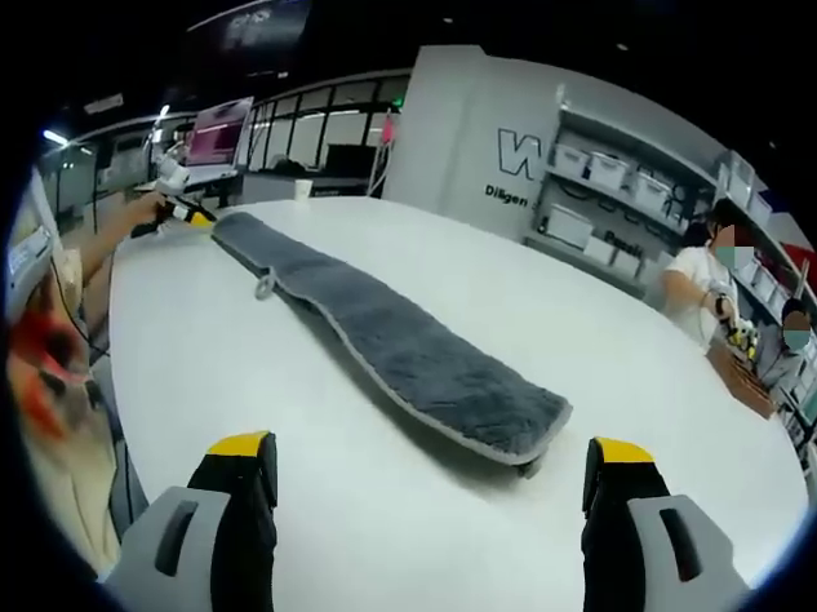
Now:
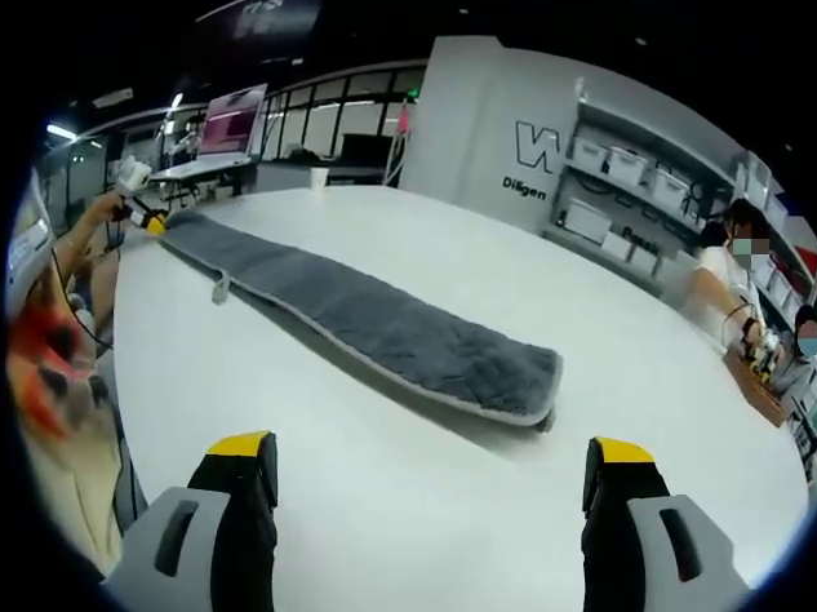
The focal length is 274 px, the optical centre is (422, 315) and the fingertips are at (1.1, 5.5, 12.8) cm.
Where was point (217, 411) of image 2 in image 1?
[214, 406]
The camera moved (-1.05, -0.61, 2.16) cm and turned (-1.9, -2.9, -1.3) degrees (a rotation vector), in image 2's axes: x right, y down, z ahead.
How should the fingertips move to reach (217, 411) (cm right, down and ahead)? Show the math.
In image 1: (214, 406)
Lens distortion: large, but it has little effect on this depth
Without the rotation = (214, 406) rotated by (1.9, 2.9, 1.3) degrees = (235, 389)
Parallax in y = 389 - 411 = -22 px
Pixels from centre = 389 - 315 = 74 px
Depth = (focal length * move down - pixels from centre * move ahead) / parallax = (274 * (-0.61) - 74 * 2.16) / (-22) = (-167.14 - 159.84) / (-22) = -326.98 / (-22) = 14.9 cm
Right of the camera: about -15.0 cm
Down from the camera: about 7.0 cm
Offset = (right, down, depth) - fingertips = (-15.0, 7.0, 14.9) - (1.1, 5.5, 12.8) = (-16.1, 1.5, 2.1) cm
Is that point where the fingertips would close? no
